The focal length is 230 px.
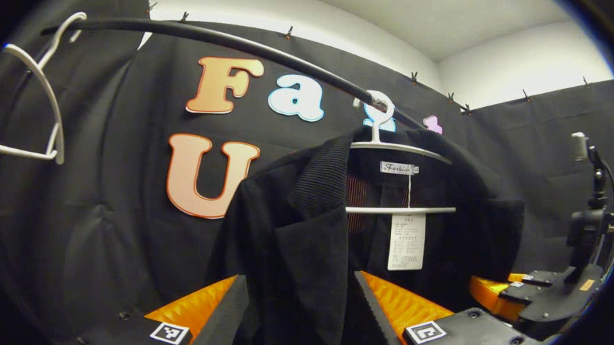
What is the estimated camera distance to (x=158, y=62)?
2.317ft

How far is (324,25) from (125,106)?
160.8 cm

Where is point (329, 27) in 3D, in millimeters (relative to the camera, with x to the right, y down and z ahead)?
(194, -1349, 1470)

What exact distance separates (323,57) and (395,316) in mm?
1144

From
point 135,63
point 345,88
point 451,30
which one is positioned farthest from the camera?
point 451,30

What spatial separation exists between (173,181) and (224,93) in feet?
1.43

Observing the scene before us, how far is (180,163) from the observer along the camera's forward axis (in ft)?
2.37

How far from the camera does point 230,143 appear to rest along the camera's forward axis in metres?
0.78

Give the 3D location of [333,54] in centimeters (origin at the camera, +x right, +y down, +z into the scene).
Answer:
(13.9, -68.2, 98.8)

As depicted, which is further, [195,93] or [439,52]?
[439,52]

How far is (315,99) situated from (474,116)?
1.06m

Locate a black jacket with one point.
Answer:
(301, 256)

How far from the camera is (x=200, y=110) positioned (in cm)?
76.3

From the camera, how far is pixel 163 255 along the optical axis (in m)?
0.67

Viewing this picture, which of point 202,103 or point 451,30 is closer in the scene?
point 202,103

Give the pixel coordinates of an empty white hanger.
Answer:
(41, 95)

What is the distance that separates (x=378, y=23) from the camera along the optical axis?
5.696 feet

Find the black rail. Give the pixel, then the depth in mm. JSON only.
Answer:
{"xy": [244, 46], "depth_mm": 229}

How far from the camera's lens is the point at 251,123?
822mm

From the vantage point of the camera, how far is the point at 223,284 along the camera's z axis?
12.2 cm
